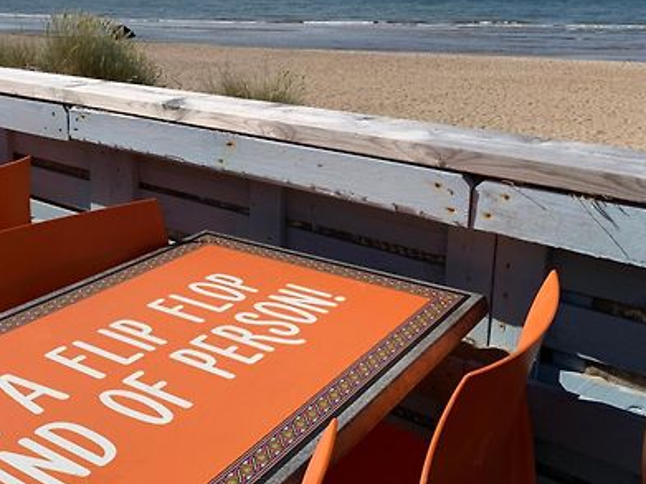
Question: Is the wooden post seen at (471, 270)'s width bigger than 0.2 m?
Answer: nope

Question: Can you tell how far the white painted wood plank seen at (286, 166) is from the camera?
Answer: 2.93 m

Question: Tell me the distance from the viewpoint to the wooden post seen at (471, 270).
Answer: 2.74 m

